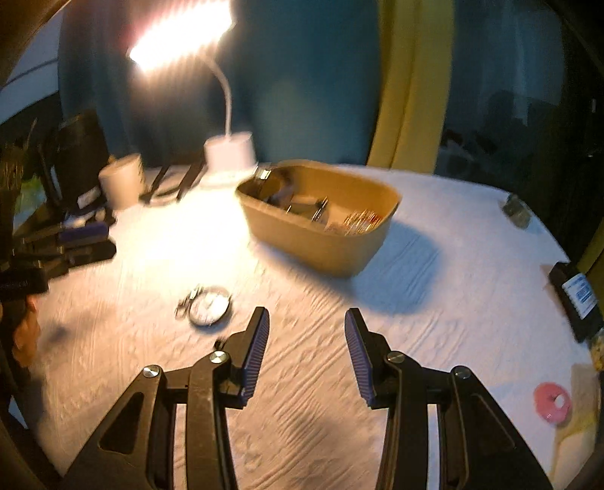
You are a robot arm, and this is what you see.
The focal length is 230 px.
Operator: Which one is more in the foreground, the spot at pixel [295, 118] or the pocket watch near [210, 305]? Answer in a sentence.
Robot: The pocket watch near [210, 305] is nearer.
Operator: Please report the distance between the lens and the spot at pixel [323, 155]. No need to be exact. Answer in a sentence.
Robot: I'd say 429 mm.
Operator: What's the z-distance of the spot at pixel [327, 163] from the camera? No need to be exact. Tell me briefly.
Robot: Roughly 440 mm.
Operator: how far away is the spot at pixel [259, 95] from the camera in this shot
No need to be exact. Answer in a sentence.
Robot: I'd say 355 mm.
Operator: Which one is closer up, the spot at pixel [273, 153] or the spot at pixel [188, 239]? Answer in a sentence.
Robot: The spot at pixel [188, 239] is nearer the lens.
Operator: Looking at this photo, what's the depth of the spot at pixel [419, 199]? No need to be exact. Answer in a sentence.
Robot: The spot at pixel [419, 199] sits about 330 mm away.
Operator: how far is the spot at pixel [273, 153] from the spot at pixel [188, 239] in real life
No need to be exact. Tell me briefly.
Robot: 266 mm or so.
